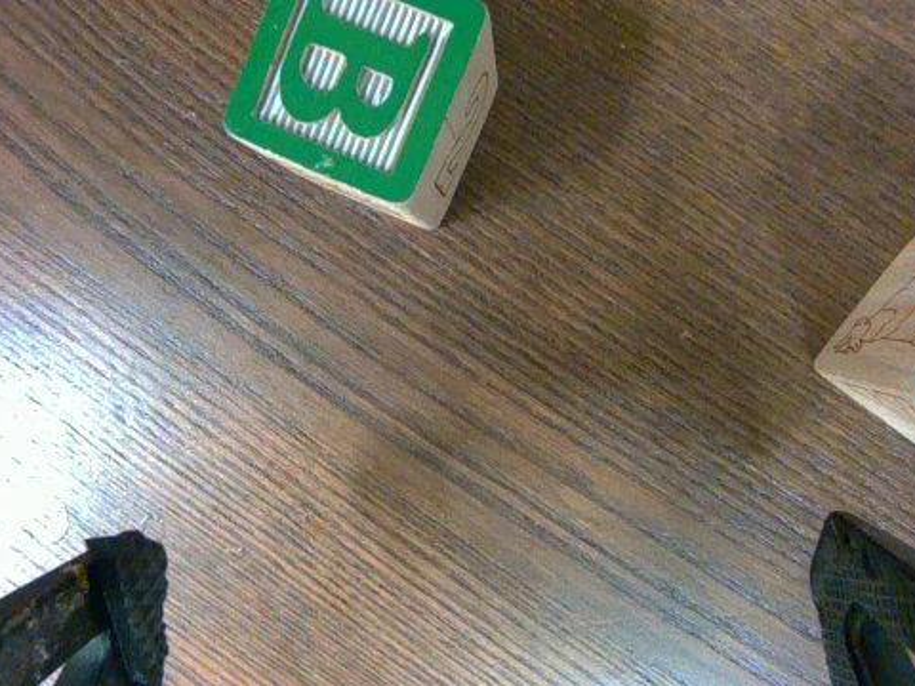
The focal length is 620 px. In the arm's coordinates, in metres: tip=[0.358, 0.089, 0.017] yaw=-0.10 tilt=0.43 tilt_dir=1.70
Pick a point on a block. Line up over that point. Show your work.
Block: at (365, 92)
Where the gripper would land: (479, 514)
Offset right in the image ≈ -0.014 m
Offset up in the image ≈ 0.069 m
Image right, in the arm's axes = (cos(yaw), sin(yaw)) = (cos(-0.10), sin(-0.10)) = (0.995, -0.100)
Image up, in the arm's axes = (-sin(yaw), cos(yaw)) = (0.100, 0.995)
Move = offset right · image right + offset up · image up = -0.014 · (0.995, -0.100) + 0.069 · (0.100, 0.995) = (-0.007, 0.070) m
New position = tip + move = (0.358, 0.089) + (-0.007, 0.070) = (0.351, 0.159) m
Distance to move = √((-0.007)² + 0.070²) = 0.070 m
Lined up before moving (within 0.02 m)? 0.070 ≥ 0.02, so no
